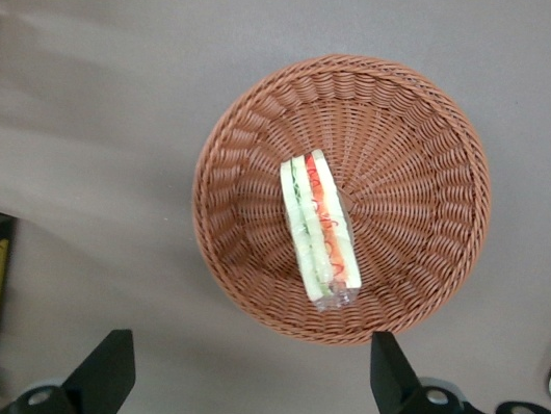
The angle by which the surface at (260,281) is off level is 58 degrees.
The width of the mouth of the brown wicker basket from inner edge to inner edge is 11 inches.
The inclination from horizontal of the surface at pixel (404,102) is 65 degrees.
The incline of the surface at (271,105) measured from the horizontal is 61 degrees.
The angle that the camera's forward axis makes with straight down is 12 degrees.
